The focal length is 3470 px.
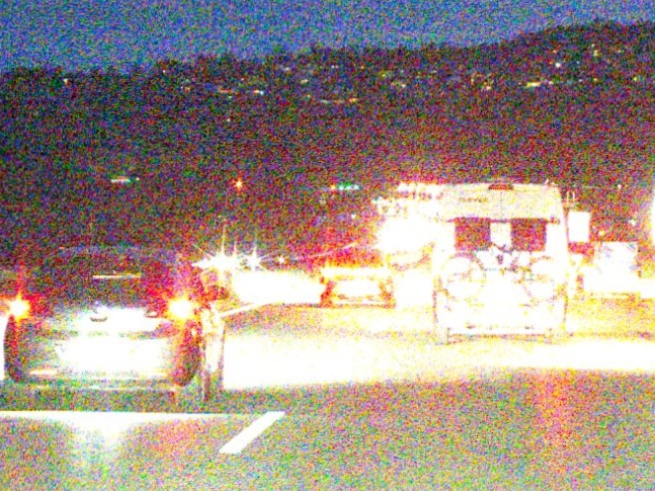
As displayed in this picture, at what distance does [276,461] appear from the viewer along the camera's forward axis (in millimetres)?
24597

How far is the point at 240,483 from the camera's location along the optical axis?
22.1 m

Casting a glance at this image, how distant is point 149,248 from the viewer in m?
30.6

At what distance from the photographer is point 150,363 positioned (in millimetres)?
29256

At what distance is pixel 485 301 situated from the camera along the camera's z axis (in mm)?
50533

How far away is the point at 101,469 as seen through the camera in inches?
913

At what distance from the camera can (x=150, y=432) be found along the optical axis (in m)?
27.4

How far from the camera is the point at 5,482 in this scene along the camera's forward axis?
21.8 meters
